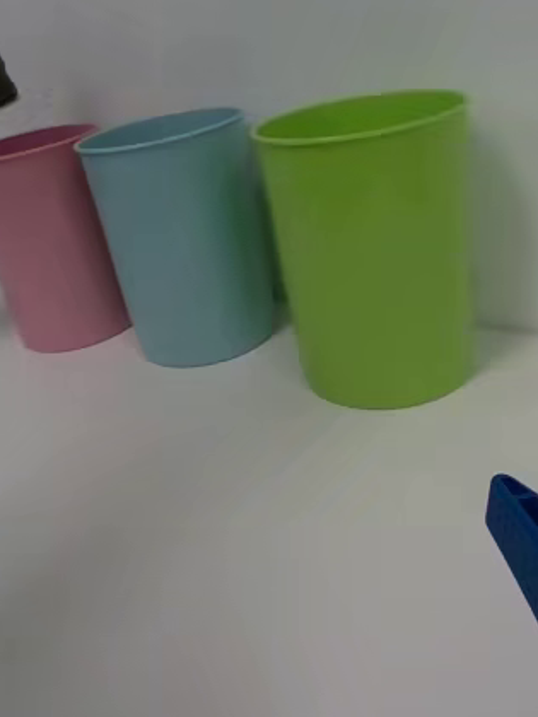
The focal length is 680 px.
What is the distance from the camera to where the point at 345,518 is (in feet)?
1.462

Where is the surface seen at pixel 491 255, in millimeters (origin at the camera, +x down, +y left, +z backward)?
(-90, -190, -582)

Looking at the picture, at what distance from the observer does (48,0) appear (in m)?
0.691

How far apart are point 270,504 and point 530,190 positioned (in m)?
0.315

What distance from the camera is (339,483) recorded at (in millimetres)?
475

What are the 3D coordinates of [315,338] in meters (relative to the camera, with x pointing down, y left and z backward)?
(-0.016, -0.035, -0.529)

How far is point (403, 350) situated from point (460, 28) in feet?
0.795

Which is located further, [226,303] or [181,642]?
[226,303]

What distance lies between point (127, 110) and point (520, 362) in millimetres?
476

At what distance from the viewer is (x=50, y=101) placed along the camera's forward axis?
0.763m

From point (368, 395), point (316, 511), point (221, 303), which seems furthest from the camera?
point (221, 303)

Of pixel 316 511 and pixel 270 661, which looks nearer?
pixel 270 661

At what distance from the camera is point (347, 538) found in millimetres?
432

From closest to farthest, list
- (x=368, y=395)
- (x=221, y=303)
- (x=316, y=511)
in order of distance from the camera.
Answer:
(x=316, y=511), (x=368, y=395), (x=221, y=303)

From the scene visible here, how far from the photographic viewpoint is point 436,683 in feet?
1.134

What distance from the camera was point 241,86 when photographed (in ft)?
2.027

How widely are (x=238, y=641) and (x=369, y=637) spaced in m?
0.072

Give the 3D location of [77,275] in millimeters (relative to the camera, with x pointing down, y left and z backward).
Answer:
(-85, 196, -677)

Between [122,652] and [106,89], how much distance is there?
57.0 centimetres

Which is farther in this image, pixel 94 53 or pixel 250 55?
pixel 94 53

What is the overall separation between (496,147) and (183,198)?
25.2 cm

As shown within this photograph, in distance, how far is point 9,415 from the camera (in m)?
0.622

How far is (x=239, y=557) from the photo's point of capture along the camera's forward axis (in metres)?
0.433
